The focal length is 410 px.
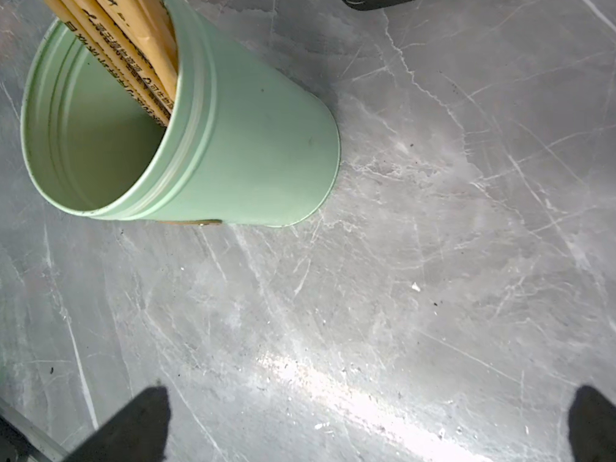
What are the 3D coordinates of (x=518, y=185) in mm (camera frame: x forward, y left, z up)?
(248, -135, 28)

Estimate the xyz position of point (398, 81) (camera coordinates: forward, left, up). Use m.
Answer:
(0.286, -0.067, 0.103)

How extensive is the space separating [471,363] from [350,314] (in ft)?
0.278

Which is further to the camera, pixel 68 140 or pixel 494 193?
pixel 494 193

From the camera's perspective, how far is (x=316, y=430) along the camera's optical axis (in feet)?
1.012

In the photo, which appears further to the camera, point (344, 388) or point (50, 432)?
point (50, 432)

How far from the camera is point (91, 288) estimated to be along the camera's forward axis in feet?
1.376

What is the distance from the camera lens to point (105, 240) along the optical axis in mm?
414

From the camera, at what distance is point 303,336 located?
0.316m

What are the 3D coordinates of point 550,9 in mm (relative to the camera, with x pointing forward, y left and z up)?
(240, -159, 136)

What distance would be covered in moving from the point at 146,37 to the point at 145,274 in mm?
264

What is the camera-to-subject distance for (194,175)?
0.195m

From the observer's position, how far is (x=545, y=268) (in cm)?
24.1

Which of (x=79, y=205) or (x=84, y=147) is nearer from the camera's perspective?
(x=79, y=205)

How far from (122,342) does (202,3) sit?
294mm

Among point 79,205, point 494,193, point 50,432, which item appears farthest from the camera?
point 50,432

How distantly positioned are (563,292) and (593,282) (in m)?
0.017

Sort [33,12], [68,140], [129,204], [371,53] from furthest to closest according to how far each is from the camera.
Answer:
1. [33,12]
2. [371,53]
3. [68,140]
4. [129,204]

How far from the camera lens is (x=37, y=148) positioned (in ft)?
0.720

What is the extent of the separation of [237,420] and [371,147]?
0.218 metres

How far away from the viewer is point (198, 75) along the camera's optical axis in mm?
180

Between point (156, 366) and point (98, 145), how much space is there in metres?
0.201

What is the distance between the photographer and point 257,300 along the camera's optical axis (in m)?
0.335
